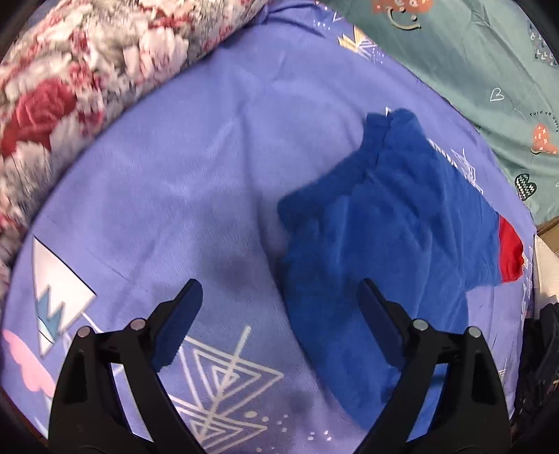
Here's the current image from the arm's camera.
camera to the spot at pixel [302, 66] distance pls
Measure in cm.

25.4 cm

Depth to the spot at pixel [331, 224], please. Measure in cm.

17.1 cm

camera to the spot at pixel [203, 220] distance pls
Measure in cm.

16.6 cm

